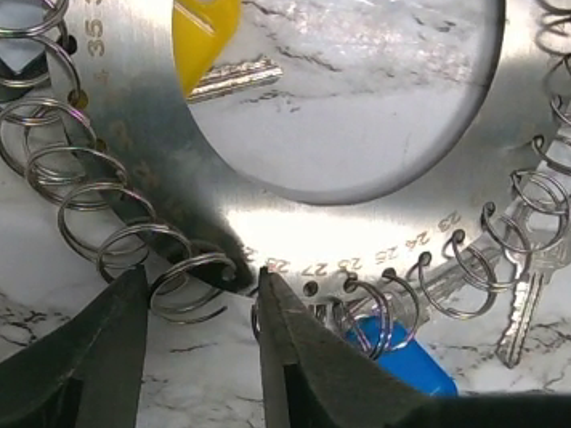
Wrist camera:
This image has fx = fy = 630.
Range to point (0, 377)? [centimetres] Number only.
8.2
How much larger is the depth of point (446, 290) than that of point (37, 196)? [centimetres] Number only.
4.4
Next: depth of point (542, 183) minus depth of point (31, 279). [centimetres] Number only.
4.0
Of the two, point (417, 180) and point (52, 7), which one is farther back?
point (417, 180)
Measure how far point (0, 377) and point (417, 180) are from each other. [centimetres] Number only.
11.9
Estimate the true distance between point (31, 279) and point (37, 196). [centimetres] Number only.
2.1
